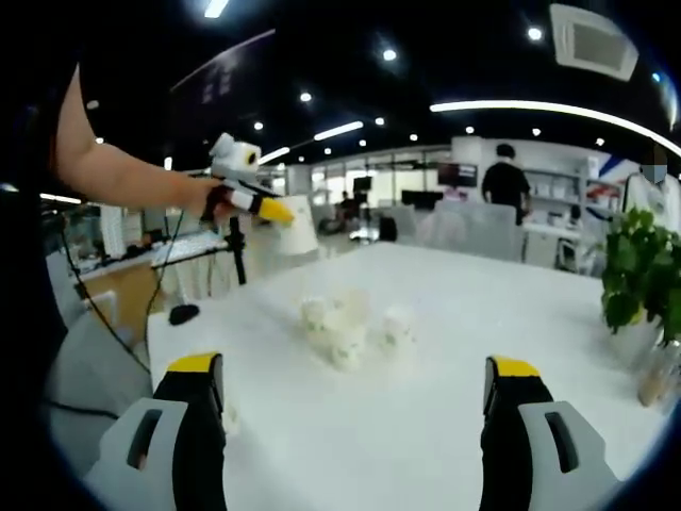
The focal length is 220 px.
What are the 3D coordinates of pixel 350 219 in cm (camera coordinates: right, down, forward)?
(-3.3, -106.3, 610.0)

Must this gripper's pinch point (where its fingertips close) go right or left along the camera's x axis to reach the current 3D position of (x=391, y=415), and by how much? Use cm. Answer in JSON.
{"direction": "right", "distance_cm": 4.0}

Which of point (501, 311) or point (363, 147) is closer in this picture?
point (501, 311)

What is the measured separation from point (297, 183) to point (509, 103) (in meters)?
5.231

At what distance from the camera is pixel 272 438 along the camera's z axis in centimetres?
20.1

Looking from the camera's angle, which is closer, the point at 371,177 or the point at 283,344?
the point at 283,344

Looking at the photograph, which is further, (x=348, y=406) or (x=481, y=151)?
(x=481, y=151)

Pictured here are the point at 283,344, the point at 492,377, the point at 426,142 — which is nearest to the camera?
the point at 492,377

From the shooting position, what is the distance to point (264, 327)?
1.518ft

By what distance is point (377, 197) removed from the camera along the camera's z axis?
607.5cm

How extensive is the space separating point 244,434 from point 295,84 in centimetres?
359.9

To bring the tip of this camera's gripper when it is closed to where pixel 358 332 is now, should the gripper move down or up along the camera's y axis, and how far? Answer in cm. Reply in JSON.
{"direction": "down", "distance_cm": 5.4}

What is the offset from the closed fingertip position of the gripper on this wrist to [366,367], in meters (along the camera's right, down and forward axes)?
(0.013, 0.124, 0.213)

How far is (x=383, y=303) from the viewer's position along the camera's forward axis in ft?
1.858

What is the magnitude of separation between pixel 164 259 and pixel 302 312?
509mm

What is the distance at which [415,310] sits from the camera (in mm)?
524

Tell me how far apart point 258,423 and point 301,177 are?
6108 millimetres

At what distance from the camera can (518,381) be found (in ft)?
0.213

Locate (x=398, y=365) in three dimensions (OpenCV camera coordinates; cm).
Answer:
(7.7, 17.7, 34.0)

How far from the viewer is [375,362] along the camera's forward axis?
13.89 inches

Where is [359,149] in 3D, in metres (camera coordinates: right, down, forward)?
(0.193, -2.913, 5.533)

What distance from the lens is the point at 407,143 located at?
5321 mm

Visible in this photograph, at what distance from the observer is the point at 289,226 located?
12.27 inches

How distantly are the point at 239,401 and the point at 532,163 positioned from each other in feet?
17.426

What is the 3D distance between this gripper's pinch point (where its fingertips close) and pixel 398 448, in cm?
18.1

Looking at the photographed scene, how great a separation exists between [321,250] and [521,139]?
195.25 inches

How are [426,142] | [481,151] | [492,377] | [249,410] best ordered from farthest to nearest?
[426,142]
[481,151]
[249,410]
[492,377]
